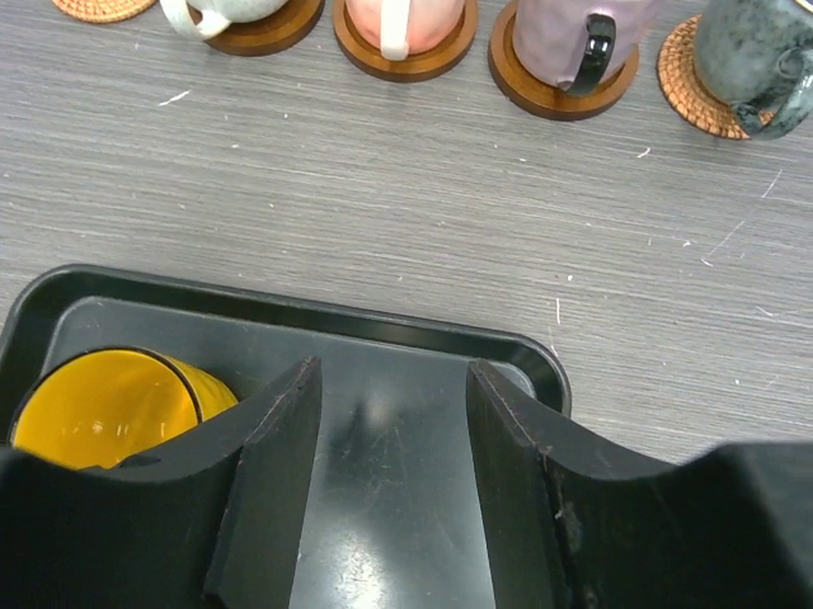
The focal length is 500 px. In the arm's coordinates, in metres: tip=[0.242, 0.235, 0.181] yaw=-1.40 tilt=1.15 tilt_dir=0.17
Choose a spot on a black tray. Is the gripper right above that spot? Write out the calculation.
Black tray: pixel (394, 538)
Spot straight below the gripper: (398, 411)
Offset right in the picture ≈ -0.003 m
Offset up in the picture ≈ -0.074 m
Picture right, in the arm's axes = (cos(yaw), sin(yaw)) = (cos(-1.40), sin(-1.40)) = (0.170, -0.985)
Picture up, in the arm's axes = (-sin(yaw), cos(yaw)) = (0.985, 0.170)
Move = offset right × picture right + offset up × picture up = -0.003 × (0.170, -0.985) + (-0.074) × (0.985, 0.170) = (-0.073, -0.010) m
Target = tip + move = (0.242, 0.235) + (-0.073, -0.010) = (0.169, 0.225) m
Distance to move = √((-0.073)² + (-0.010)²) = 0.074 m
Lined up (within 0.02 m)? 0.074 ≥ 0.02, so no
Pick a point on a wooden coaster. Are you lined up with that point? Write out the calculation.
Wooden coaster: pixel (422, 66)
Spot straight below the gripper: (398, 411)
Offset right in the picture ≈ 0.018 m
Offset up in the picture ≈ 0.241 m
Picture right, in the arm's axes = (cos(yaw), sin(yaw)) = (cos(-1.40), sin(-1.40)) = (0.170, -0.985)
Picture up, in the arm's axes = (-sin(yaw), cos(yaw)) = (0.985, 0.170)
Move = offset right × picture right + offset up × picture up = 0.018 × (0.170, -0.985) + 0.241 × (0.985, 0.170) = (0.240, 0.023) m
Target = tip + move = (0.242, 0.235) + (0.240, 0.023) = (0.482, 0.258) m
Distance to move = √(0.240² + 0.023²) = 0.241 m
Lined up (within 0.02 m)? 0.241 ≥ 0.02, so no
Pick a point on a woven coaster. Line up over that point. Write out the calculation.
Woven coaster: pixel (687, 95)
Spot straight below the gripper: (398, 411)
Offset right in the picture ≈ 0.211 m
Offset up in the picture ≈ 0.223 m
Picture right, in the arm's axes = (cos(yaw), sin(yaw)) = (cos(-1.40), sin(-1.40)) = (0.170, -0.985)
Picture up, in the arm's axes = (-sin(yaw), cos(yaw)) = (0.985, 0.170)
Move = offset right × picture right + offset up × picture up = 0.211 × (0.170, -0.985) + 0.223 × (0.985, 0.170) = (0.256, -0.170) m
Target = tip + move = (0.242, 0.235) + (0.256, -0.170) = (0.498, 0.065) m
Distance to move = √(0.256² + (-0.170)²) = 0.307 m
Lined up to begin with (within 0.02 m)? 0.307 ≥ 0.02, so no
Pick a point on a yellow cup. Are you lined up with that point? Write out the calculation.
Yellow cup: pixel (114, 402)
Spot straight below the gripper: (398, 411)
Offset right in the picture ≈ -0.161 m
Offset up in the picture ≈ 0.002 m
Picture right, in the arm's axes = (cos(yaw), sin(yaw)) = (cos(-1.40), sin(-1.40)) = (0.170, -0.985)
Picture up, in the arm's axes = (-sin(yaw), cos(yaw)) = (0.985, 0.170)
Move = offset right × picture right + offset up × picture up = -0.161 × (0.170, -0.985) + 0.002 × (0.985, 0.170) = (-0.025, 0.159) m
Target = tip + move = (0.242, 0.235) + (-0.025, 0.159) = (0.217, 0.394) m
Distance to move = √((-0.025)² + 0.159²) = 0.161 m
Lined up (within 0.02 m)? 0.161 ≥ 0.02, so no
